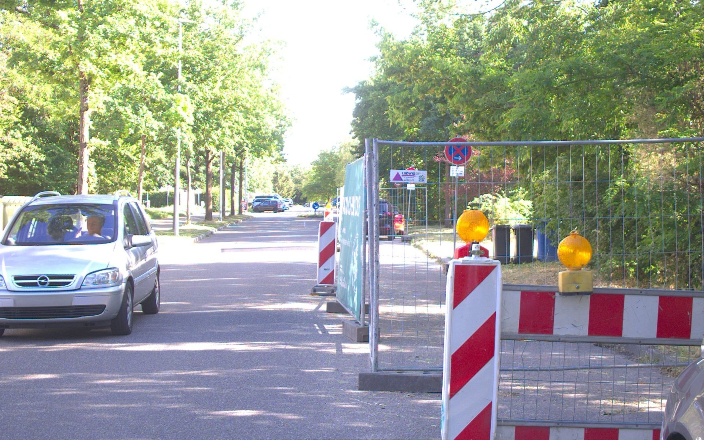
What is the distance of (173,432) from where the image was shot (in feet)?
27.0

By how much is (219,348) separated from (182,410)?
381 centimetres

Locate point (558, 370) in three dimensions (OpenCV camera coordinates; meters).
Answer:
(1.96, 1.44, 11.76)

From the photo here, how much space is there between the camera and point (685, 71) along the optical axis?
589 inches

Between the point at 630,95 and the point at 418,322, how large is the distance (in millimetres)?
3967

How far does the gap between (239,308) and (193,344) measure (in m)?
4.26

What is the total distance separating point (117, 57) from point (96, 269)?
2032cm

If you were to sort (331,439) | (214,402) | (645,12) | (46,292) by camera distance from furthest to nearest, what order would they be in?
(645,12)
(46,292)
(214,402)
(331,439)

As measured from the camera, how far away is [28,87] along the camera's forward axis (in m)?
56.7

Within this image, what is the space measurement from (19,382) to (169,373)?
128 centimetres

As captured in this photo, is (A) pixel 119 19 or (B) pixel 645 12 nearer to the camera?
(B) pixel 645 12

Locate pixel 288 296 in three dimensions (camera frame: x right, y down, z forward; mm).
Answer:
(-959, 1256, 19711)

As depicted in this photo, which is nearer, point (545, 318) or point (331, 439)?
point (545, 318)

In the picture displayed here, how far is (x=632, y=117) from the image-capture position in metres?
18.5

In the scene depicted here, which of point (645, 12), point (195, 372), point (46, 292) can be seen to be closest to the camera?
point (195, 372)

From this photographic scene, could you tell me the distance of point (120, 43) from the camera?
96.1 ft

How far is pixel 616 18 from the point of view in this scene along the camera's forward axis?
18460 mm

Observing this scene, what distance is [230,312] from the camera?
56.4 ft

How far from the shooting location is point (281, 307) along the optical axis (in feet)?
58.1

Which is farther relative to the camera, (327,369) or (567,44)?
(567,44)

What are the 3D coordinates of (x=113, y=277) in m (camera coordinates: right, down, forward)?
(-2.68, 0.70, 14.22)

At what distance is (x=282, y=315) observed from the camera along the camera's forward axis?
54.0ft

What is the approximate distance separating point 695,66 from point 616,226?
512cm
